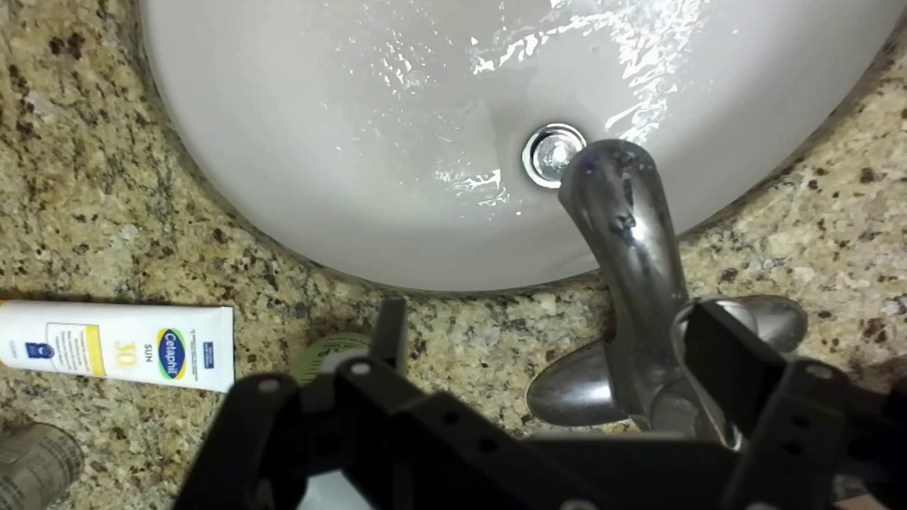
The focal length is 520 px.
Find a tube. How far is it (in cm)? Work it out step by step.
Position in the image: (116, 346)
Edge pixels: (116, 379), (118, 304)
Span in the image = √((118 − 116)² + (379 − 304)²) = 75 px
Real span ≈ 4.6 cm
Depth = focal length × real span ÷ span in the image = 520 × 4.6 ÷ 75 = 31.9 cm
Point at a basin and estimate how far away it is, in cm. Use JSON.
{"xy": [339, 171], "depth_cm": 29.6}
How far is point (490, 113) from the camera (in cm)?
28.1
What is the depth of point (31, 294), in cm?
32.2
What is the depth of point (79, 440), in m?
0.351
